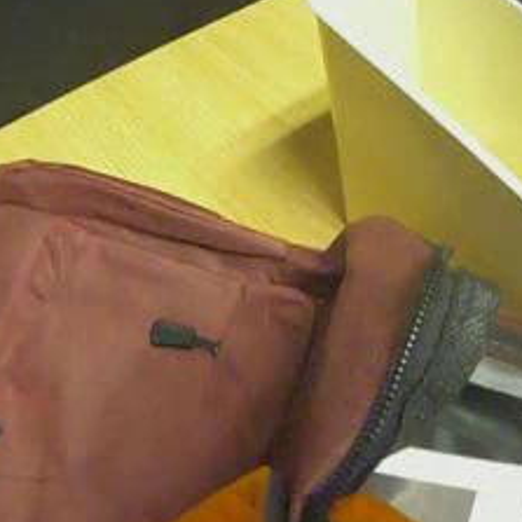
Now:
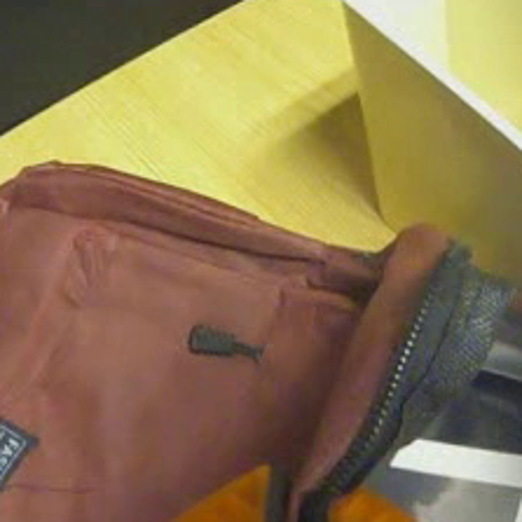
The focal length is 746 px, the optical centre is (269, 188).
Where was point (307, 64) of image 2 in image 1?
[283, 81]
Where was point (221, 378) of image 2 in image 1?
[181, 370]
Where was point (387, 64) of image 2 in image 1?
[359, 79]
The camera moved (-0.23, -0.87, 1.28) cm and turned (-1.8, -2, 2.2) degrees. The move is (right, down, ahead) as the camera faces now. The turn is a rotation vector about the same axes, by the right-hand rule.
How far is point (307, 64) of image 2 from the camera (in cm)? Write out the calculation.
Match in image 1: (283, 81)
Lens distortion: too large to triangulate
Depth ≈ 57.1 cm
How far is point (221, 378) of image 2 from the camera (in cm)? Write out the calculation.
Match in image 1: (181, 370)
Lens distortion: too large to triangulate
Depth ≈ 33.9 cm
